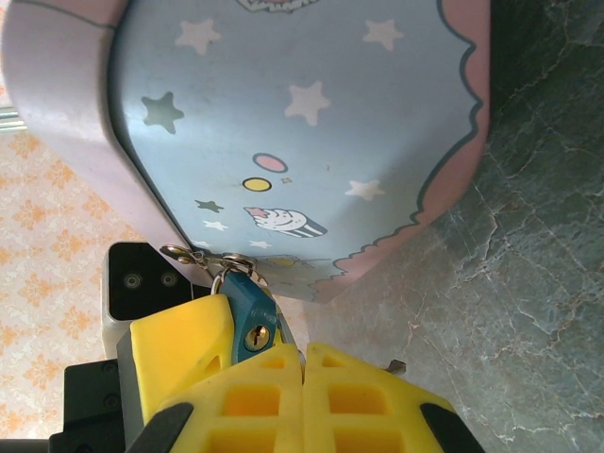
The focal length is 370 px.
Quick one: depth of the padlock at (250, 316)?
About 108 millimeters.
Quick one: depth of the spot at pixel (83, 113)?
About 62 millimeters.
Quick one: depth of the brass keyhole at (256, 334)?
About 111 millimeters.
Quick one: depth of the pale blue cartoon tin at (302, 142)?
About 65 millimeters.
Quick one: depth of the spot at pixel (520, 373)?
About 130 millimeters.
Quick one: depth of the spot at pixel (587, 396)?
About 105 millimeters.
